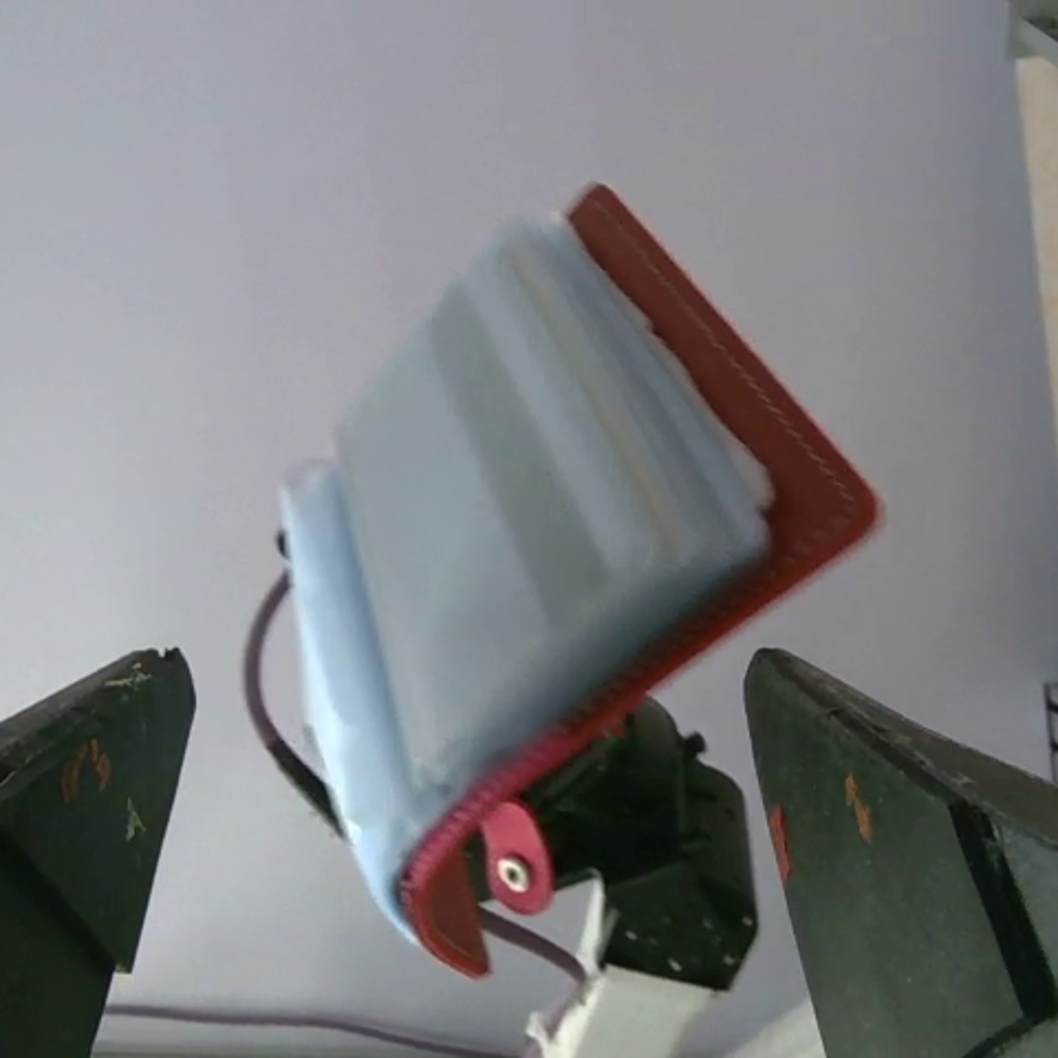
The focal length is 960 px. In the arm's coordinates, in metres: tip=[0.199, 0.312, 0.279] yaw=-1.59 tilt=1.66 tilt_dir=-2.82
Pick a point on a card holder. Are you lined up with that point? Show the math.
Card holder: at (825, 512)
Where the gripper would land if it went straight down: (459, 666)
Offset right in the image: about -0.011 m (measured in the arm's xy plane; from this camera angle, the point appears right of the landing spot)
Offset up in the image: about -0.016 m (measured in the arm's xy plane; from this camera angle, the point appears above the landing spot)
Image right, in the arm's axes = (cos(yaw), sin(yaw)) = (cos(-1.59), sin(-1.59)) = (-0.019, -1.000)
Image up, in the arm's axes = (-sin(yaw), cos(yaw)) = (1.000, -0.019)
Move = offset right * image right + offset up * image up = -0.011 * (-0.019, -1.000) + (-0.016) * (1.000, -0.019) = (-0.016, 0.011) m
Goal = tip + move = (0.199, 0.312) + (-0.016, 0.011) = (0.183, 0.323) m
Length of the move = sqrt((-0.016)^2 + 0.011^2) = 0.019 m
Lined up (within 0.02 m)? 0.019 < 0.02, so yes
